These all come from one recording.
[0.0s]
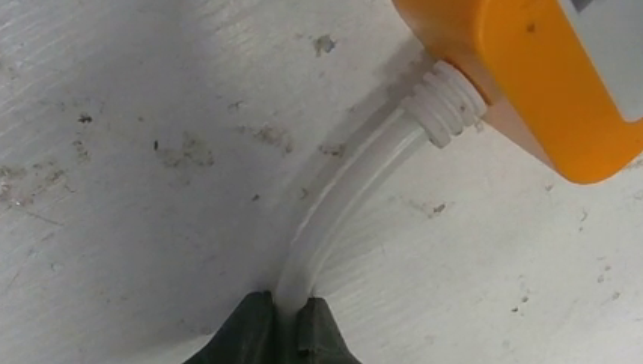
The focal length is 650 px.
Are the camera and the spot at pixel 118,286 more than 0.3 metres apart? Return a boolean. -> False
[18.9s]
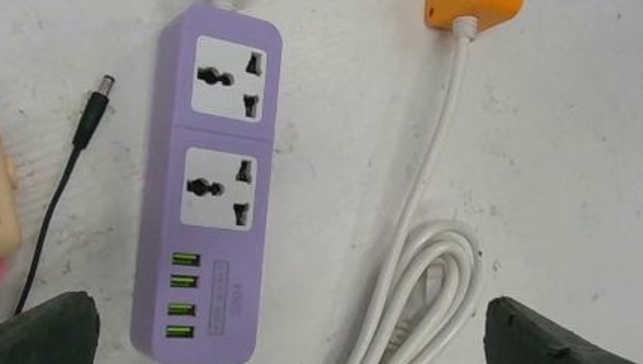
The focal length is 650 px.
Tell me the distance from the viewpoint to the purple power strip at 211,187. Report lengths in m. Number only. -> 0.289
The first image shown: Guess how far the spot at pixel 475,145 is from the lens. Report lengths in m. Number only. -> 0.147
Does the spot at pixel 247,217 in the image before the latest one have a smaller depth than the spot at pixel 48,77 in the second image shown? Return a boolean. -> True
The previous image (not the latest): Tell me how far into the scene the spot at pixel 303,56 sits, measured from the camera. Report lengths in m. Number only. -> 0.124
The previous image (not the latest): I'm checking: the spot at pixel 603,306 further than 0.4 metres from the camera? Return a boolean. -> False
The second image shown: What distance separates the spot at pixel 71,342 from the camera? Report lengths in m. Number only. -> 0.131
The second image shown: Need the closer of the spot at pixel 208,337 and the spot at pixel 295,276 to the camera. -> spot at pixel 208,337
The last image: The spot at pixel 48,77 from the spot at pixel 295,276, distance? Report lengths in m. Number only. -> 0.152
